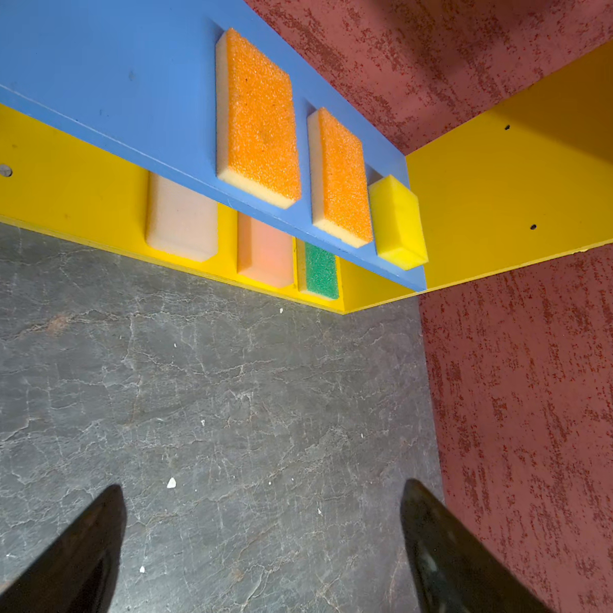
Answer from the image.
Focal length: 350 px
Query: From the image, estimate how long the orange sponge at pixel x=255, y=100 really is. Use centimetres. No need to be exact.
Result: roughly 12 centimetres
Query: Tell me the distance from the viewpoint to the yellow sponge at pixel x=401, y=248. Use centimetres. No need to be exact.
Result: roughly 37 centimetres
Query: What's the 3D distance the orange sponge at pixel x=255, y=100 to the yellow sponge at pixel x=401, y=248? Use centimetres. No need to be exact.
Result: roughly 21 centimetres
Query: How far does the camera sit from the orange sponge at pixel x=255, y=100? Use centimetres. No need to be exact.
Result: roughly 26 centimetres
